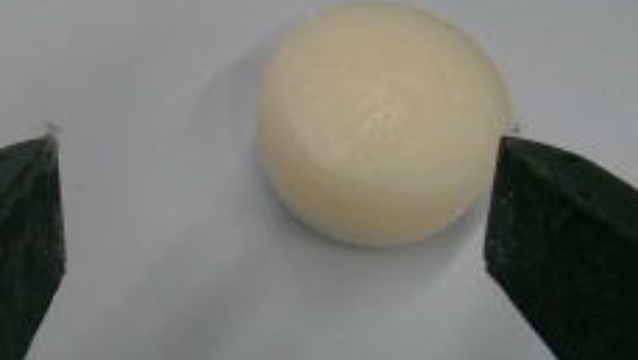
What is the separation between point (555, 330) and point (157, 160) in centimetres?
12.1

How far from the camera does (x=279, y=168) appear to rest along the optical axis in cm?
15.9

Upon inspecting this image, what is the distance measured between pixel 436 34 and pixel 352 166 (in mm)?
47

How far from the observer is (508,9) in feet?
0.753

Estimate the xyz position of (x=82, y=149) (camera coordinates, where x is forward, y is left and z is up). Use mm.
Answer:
(176, 72, 9)

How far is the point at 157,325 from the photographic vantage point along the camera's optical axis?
155 mm

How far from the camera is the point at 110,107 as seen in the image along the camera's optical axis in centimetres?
18.5

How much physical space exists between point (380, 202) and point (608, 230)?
7.4 centimetres

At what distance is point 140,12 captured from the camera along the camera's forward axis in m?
0.205

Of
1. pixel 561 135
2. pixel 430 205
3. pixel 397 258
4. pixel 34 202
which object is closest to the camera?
pixel 34 202

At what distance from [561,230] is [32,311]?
74 mm

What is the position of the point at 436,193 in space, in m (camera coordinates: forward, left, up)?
(0.154, -0.027, -0.003)

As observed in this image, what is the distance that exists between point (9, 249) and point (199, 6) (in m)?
0.153

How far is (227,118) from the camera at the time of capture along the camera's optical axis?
0.189 m

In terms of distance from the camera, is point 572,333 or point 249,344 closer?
point 572,333

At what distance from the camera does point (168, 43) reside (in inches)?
7.88

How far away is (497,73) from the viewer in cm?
17.1

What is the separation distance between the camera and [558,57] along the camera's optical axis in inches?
8.72

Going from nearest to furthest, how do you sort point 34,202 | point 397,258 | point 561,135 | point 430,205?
point 34,202
point 430,205
point 397,258
point 561,135

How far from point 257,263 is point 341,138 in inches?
1.69

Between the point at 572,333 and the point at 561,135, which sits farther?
the point at 561,135

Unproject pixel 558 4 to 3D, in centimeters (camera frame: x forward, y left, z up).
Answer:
(23.4, -8.6, 6.4)

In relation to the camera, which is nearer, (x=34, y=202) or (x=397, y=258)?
(x=34, y=202)
